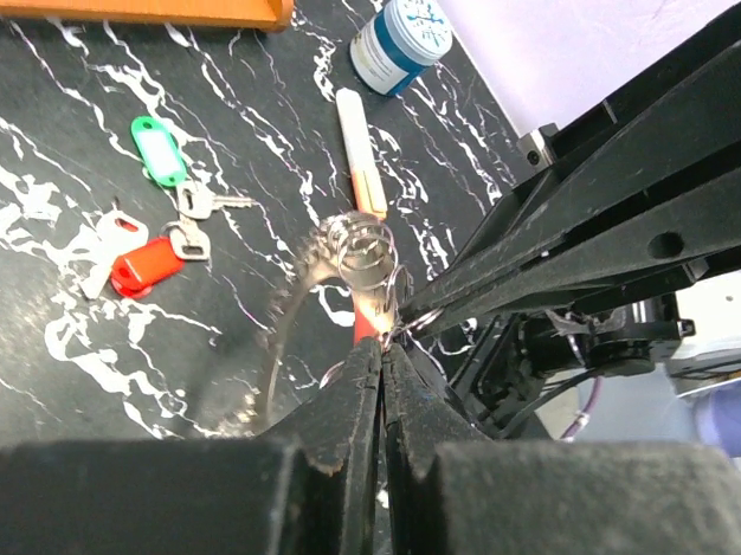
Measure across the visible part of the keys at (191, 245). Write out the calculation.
Actual size ≈ 2.7 cm
Edge pixels: (176, 222), (201, 260)
Size in the image = sqrt((201 - 176)^2 + (260 - 222)^2) = 45 px
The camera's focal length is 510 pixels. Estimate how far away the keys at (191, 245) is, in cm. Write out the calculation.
Distance = focal length * actual size / size in the image = 510 * 2.7 / 45 = 30.6 cm
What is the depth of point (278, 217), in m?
0.367
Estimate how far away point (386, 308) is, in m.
0.168
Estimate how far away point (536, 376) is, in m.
0.494
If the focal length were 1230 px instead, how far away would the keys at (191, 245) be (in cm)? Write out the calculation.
Distance = focal length * actual size / size in the image = 1230 * 2.7 / 45 = 73.8 cm
